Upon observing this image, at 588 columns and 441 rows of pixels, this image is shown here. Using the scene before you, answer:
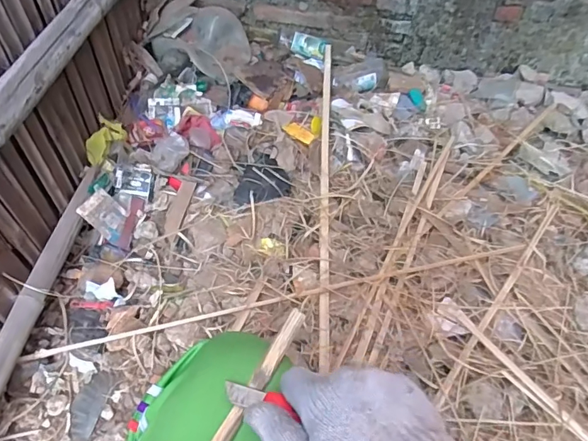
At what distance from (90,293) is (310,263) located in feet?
1.429

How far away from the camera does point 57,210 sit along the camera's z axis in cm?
90.9

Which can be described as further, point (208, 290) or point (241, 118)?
point (241, 118)

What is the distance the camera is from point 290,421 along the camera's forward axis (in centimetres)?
34.1

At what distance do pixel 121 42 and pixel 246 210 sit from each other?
0.523 metres

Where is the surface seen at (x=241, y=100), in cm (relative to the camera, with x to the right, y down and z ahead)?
(-13.3, -29.9, 115.8)

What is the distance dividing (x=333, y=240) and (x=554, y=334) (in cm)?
43.1

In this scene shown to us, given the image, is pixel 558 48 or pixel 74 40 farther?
pixel 558 48

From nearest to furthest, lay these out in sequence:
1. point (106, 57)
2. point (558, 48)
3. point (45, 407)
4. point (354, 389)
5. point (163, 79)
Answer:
point (354, 389) < point (45, 407) < point (106, 57) < point (163, 79) < point (558, 48)

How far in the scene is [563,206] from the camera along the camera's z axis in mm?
1088

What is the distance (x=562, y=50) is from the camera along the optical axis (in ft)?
4.198

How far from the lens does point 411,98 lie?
123.9cm

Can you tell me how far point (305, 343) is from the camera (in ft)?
2.748

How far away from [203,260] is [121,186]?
24.8cm

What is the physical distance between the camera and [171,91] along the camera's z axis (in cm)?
114.6

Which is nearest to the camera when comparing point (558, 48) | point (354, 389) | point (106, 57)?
point (354, 389)

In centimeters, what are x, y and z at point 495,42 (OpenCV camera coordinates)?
(53.6, -47.5, 126.6)

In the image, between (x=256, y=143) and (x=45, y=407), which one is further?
(x=256, y=143)

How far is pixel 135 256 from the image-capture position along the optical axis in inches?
37.04

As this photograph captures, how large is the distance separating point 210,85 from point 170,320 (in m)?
0.651

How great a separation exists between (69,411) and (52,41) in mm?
627

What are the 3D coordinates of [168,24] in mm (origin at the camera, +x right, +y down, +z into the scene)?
(-321, -500, 1181)

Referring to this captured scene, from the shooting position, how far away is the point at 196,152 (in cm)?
105.0
